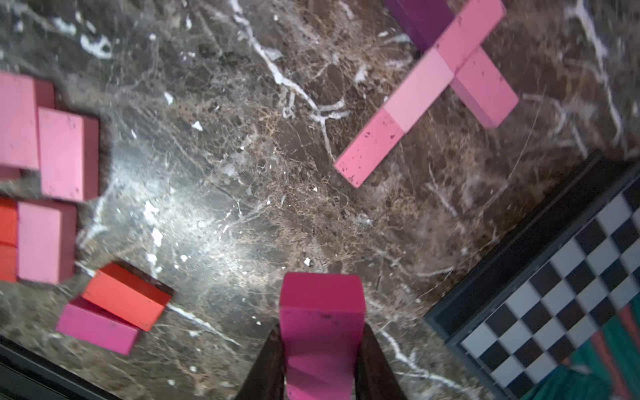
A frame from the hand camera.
**Distance between the board at x=554, y=277 and the magenta block at x=322, y=297 please
A) 27.0 cm
B) 47.9 cm**
A) 27.0 cm

**Distance between pixel x=557, y=51 and pixel x=421, y=262 please
A) 22.5 cm
B) 15.9 cm
C) 31.8 cm**
A) 22.5 cm

**Distance between pixel x=298, y=109 and pixel x=266, y=197 please
A) 11.5 cm
B) 5.3 cm
C) 7.8 cm**
C) 7.8 cm

